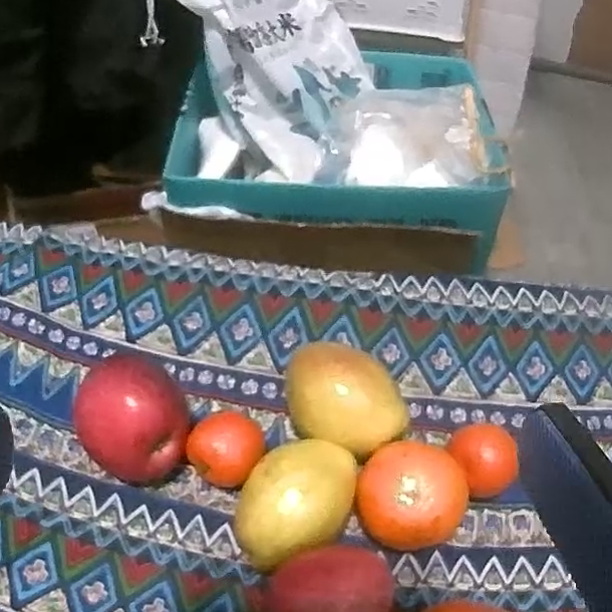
Question: Looking at the red apple near 131,421, how wide is it?
Answer: 2.9 inches

